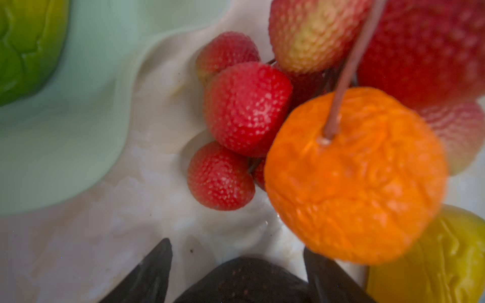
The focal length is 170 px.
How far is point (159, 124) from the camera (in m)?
0.11
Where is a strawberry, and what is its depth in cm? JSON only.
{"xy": [219, 180], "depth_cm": 8.1}
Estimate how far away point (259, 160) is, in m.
0.09
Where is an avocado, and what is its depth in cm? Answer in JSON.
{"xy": [44, 16], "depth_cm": 8.5}
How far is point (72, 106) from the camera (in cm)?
10.2
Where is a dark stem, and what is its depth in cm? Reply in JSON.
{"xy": [332, 129], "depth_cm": 4.4}
